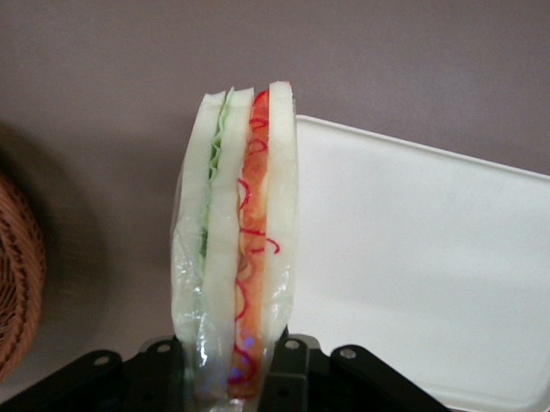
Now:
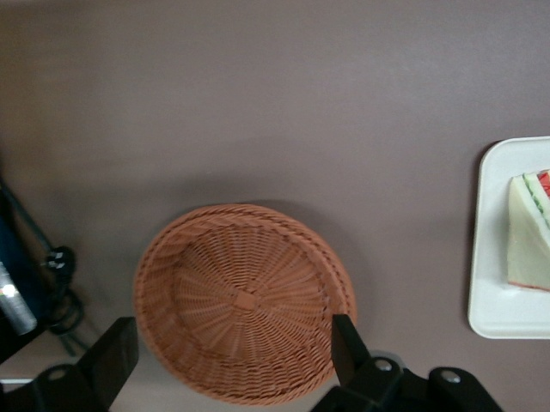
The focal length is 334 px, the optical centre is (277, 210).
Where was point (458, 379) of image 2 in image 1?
on the gripper
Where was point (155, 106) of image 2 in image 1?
out of view
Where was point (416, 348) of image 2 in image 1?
hidden
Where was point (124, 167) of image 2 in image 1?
out of view
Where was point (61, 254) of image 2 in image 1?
out of view
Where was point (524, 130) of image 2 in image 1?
[325, 116]
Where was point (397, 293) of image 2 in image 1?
[139, 290]
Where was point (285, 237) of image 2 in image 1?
out of view
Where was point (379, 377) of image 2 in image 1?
on the gripper
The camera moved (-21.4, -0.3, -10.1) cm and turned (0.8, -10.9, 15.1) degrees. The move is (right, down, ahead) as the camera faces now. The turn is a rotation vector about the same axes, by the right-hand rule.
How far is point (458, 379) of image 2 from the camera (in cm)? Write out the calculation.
Same point in image 1: it moves with the camera, so can't triangulate
Depth by eye: about 9.5 cm
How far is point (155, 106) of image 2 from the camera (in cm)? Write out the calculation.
Same point in image 1: out of view, so can't triangulate
Depth by eye: about 42.8 cm
